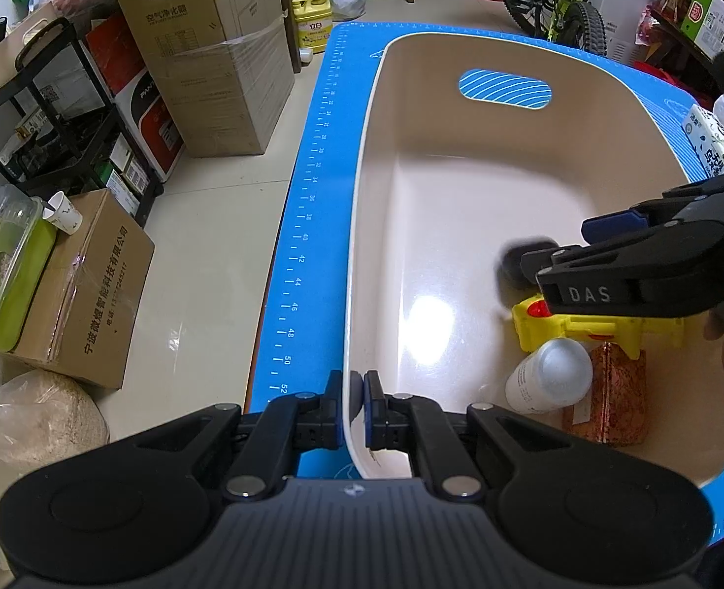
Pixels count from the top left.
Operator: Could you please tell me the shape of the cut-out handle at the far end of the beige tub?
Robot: The handle cut-out is an elongated oval with rounded ends.
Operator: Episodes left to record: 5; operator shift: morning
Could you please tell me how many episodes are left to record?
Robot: There are 5 episodes left to record.
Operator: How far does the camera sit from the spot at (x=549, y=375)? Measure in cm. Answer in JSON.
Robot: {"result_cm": 17.3}
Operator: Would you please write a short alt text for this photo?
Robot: A black gripper holds the rim of a beige tub containing several small items, set on a blue ruled mat in a cluttered room.
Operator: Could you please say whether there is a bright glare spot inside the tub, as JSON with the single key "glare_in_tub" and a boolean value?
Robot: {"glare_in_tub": true}
